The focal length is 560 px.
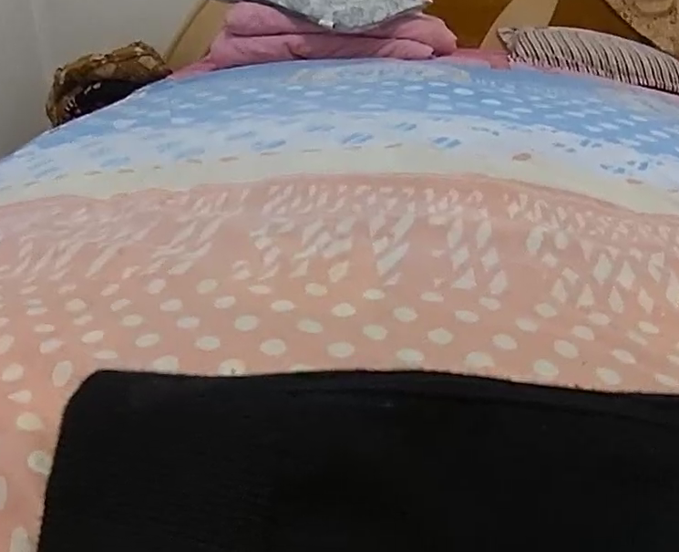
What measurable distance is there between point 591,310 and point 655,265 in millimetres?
77

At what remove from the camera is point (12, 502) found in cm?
12.1

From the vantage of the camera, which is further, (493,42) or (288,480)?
(493,42)

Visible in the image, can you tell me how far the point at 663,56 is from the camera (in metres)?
1.29

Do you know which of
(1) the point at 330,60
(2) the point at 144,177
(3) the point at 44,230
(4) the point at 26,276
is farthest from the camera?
(1) the point at 330,60

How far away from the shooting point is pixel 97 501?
108 millimetres

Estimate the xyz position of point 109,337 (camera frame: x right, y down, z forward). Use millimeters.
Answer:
(-84, 20, 194)

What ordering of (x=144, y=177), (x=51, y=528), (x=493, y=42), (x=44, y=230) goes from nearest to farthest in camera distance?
(x=51, y=528)
(x=44, y=230)
(x=144, y=177)
(x=493, y=42)

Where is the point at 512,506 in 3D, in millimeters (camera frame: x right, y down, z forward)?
(39, 48, 112)

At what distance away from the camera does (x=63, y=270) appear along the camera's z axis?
0.839ft

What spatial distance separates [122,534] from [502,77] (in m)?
1.02

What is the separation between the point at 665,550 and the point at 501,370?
0.08 metres

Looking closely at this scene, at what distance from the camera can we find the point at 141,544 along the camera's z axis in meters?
0.10

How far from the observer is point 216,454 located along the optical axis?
0.12 meters

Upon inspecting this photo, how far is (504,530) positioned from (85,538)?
3.58 inches

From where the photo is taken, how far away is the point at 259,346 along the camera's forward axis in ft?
0.61

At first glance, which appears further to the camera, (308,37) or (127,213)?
(308,37)

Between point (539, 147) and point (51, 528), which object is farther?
point (539, 147)

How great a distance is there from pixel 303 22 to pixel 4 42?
1020 millimetres

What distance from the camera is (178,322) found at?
20.2 centimetres

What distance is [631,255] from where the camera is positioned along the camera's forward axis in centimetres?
25.6

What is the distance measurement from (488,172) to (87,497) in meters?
0.33

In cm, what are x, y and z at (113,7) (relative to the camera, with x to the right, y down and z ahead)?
(-69.1, -94.6, 162.4)
